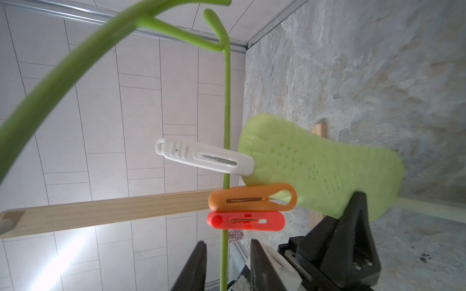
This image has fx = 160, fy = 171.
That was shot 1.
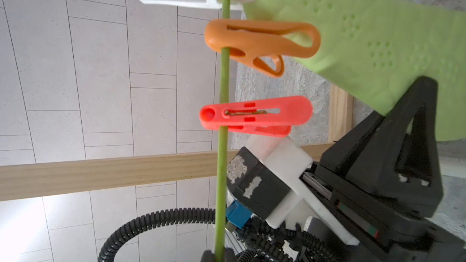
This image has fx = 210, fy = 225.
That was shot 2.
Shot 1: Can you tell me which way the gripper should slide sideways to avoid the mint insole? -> Left.
